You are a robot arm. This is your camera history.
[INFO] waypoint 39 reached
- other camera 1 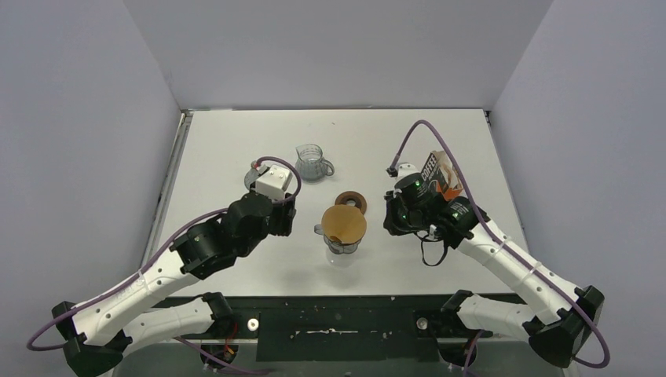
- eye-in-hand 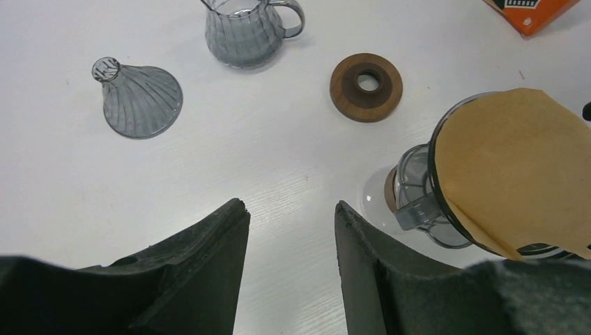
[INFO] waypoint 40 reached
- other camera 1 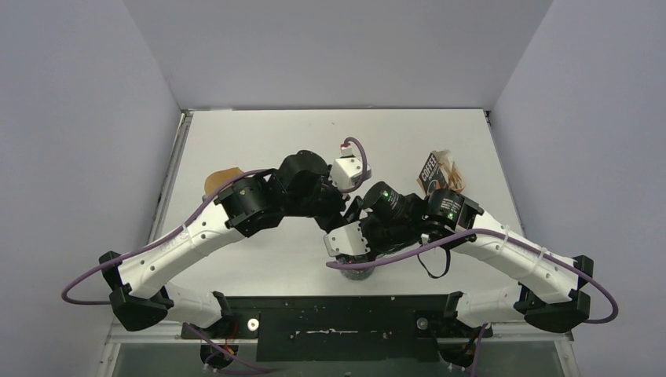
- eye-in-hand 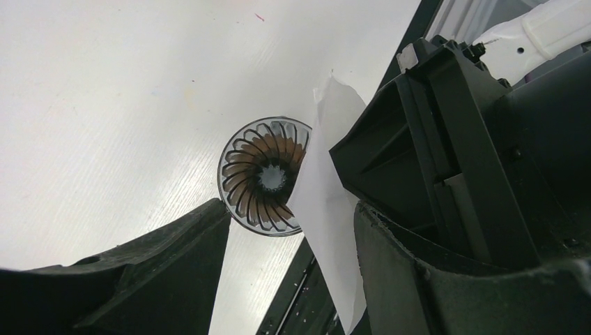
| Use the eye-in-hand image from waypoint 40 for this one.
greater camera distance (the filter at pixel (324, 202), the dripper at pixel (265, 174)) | the dripper |
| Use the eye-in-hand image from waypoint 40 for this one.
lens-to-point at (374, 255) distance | 106 mm |
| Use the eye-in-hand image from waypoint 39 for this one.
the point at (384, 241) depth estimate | 92 mm |
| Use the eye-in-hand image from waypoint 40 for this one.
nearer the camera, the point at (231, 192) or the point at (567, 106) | the point at (567, 106) |
